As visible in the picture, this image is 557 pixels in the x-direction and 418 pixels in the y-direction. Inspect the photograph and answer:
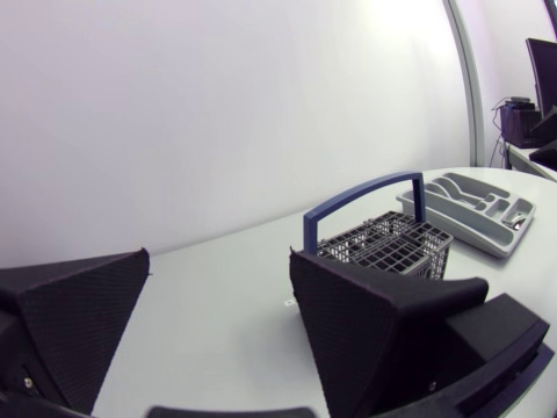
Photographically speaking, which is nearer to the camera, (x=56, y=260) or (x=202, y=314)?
(x=202, y=314)

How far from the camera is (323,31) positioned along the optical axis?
0.73 meters

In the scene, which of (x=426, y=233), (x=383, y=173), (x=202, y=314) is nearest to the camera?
(x=426, y=233)

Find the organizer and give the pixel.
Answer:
[474, 209]

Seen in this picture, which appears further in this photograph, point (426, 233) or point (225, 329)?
point (225, 329)

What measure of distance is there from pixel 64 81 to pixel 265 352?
80.7 centimetres

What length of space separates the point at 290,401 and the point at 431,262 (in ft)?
0.84

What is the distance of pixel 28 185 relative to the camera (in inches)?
20.15

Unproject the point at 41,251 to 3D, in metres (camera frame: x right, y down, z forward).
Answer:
(-0.741, 0.158, 0.578)

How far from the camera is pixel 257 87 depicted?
2.311 ft

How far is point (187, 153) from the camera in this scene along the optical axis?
683 mm

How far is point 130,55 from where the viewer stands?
1.764 ft

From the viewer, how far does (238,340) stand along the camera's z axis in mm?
390

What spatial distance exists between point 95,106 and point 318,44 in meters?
0.71

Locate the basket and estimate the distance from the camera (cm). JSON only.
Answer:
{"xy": [388, 242], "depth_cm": 36.6}

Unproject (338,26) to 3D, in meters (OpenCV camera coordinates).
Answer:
(0.239, -0.620, 0.740)

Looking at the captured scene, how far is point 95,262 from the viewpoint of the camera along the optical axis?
65 millimetres

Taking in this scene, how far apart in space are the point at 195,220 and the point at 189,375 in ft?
1.62

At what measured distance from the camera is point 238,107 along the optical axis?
0.70 meters
